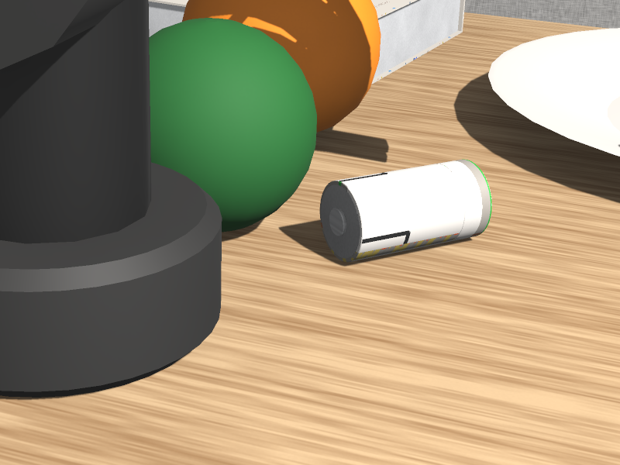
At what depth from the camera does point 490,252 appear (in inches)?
15.35

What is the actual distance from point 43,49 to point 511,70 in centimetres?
31.3

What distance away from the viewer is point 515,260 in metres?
0.385

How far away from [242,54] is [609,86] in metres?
0.251

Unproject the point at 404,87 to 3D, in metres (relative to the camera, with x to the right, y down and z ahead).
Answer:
(0.044, -0.069, 0.565)

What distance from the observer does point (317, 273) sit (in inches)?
14.57

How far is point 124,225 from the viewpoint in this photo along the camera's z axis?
1.010 ft

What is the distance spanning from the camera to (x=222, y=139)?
356 mm

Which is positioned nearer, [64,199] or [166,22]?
[64,199]

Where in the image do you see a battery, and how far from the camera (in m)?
(404, 209), 0.371 m

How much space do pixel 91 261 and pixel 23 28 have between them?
0.059 metres

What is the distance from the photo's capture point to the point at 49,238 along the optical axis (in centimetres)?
29.7

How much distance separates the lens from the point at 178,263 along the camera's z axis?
29.9cm

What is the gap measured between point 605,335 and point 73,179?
15.5 cm

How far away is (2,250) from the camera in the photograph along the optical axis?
292 mm

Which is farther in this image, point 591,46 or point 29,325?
point 591,46

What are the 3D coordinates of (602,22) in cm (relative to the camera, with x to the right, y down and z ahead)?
(75.7, -54.5, 309.9)

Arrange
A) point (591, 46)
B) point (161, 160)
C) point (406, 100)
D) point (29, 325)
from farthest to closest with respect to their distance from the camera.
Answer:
point (591, 46) → point (406, 100) → point (161, 160) → point (29, 325)
